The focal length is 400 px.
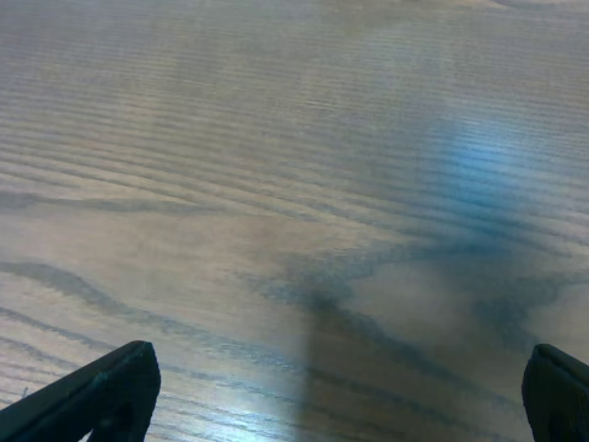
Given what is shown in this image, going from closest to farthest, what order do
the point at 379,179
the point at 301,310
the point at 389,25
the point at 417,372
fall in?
the point at 417,372 < the point at 301,310 < the point at 379,179 < the point at 389,25

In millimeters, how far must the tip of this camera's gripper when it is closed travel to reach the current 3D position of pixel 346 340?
101

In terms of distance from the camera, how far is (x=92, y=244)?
9.42 inches

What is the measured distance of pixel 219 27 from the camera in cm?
29.7

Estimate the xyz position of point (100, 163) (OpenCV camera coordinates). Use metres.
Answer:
(-0.121, -0.036, 0.263)

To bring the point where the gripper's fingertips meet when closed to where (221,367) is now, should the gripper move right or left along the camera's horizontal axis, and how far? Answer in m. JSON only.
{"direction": "left", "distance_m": 0.044}

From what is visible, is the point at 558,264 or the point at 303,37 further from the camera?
the point at 303,37

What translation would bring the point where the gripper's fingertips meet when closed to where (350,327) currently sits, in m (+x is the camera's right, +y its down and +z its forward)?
(0.018, 0.018, 0.099)

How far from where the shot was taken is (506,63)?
0.793 feet

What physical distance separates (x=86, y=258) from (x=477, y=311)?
0.697 ft

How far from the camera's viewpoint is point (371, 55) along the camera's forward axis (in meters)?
0.263

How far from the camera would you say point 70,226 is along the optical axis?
247 millimetres

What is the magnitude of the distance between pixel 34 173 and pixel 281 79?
0.167 m

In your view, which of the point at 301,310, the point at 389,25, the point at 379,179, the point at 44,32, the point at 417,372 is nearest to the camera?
the point at 417,372

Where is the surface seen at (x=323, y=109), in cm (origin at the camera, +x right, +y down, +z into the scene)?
(1.9, -7.0, 25.1)

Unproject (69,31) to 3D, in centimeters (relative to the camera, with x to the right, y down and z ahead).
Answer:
(-17.1, -14.5, 32.2)

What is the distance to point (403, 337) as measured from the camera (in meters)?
0.187

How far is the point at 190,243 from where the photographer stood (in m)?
0.229

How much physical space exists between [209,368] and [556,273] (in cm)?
17.8

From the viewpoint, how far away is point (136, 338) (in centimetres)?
21.2

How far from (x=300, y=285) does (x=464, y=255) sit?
0.086m

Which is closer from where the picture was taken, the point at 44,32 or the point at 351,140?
the point at 351,140

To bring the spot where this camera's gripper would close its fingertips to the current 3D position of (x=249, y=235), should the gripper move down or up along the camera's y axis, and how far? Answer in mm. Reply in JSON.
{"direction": "up", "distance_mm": 26}

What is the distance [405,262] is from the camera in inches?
7.95

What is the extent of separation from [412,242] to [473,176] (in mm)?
53

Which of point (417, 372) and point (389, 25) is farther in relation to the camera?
point (389, 25)

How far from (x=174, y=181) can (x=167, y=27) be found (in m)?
0.136
